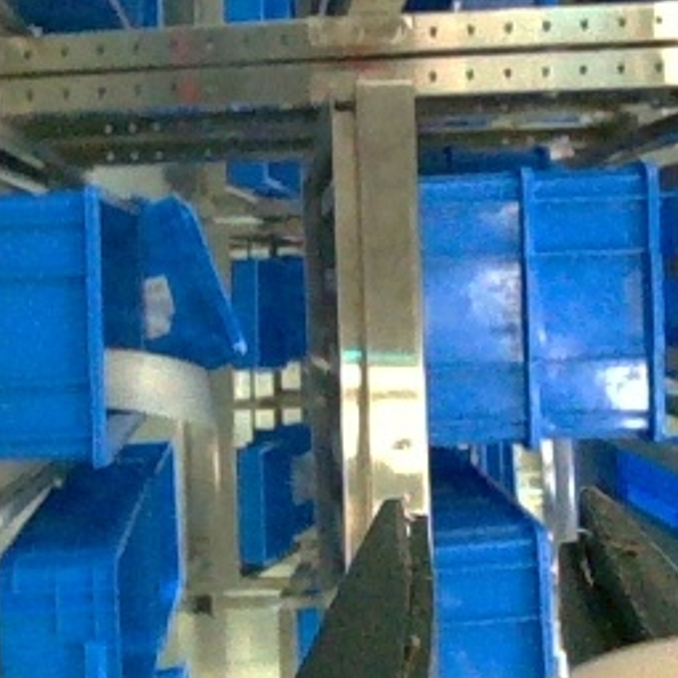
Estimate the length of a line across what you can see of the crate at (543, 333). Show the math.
True size ≈ 32.7 cm
Edges: (536, 170), (549, 436)
Size in pixels = √((549 − 536)² + (436 − 170)²) = 266 px
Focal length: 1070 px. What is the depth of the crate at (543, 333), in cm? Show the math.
Depth = focal length × true size ÷ size in pixels = 1070 × 32.7 ÷ 266 = 131.5 cm
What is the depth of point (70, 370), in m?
1.310
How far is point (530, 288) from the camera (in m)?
1.314
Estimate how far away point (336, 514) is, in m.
1.360
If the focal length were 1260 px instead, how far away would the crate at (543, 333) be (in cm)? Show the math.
Depth = focal length × true size ÷ size in pixels = 1260 × 32.7 ÷ 266 = 154.9 cm
